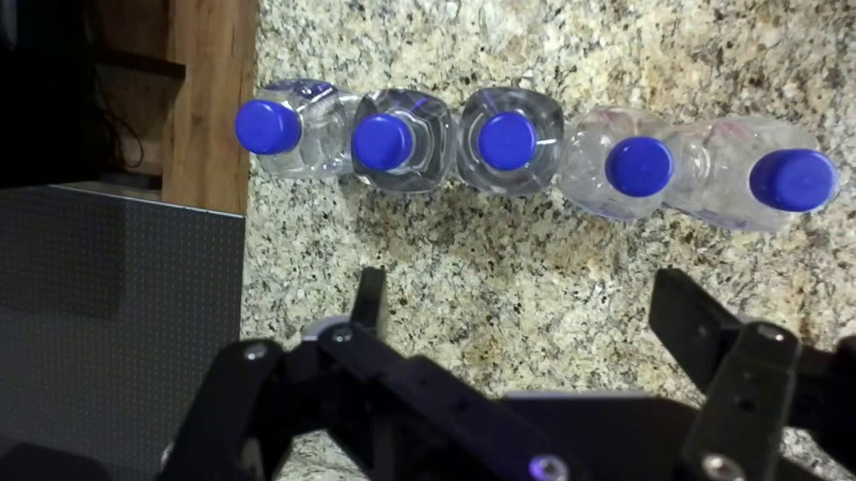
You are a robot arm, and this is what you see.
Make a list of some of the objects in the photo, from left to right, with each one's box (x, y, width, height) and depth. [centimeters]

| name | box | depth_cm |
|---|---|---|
| clear plastic bottle | [235, 79, 125, 99] | 28.7 |
| clear plastic bottle | [352, 89, 104, 104] | 25.6 |
| clear plastic bottle | [457, 88, 107, 108] | 24.7 |
| clear plastic bottle | [557, 108, 117, 112] | 24.1 |
| clear plastic bottle | [665, 117, 172, 114] | 24.8 |

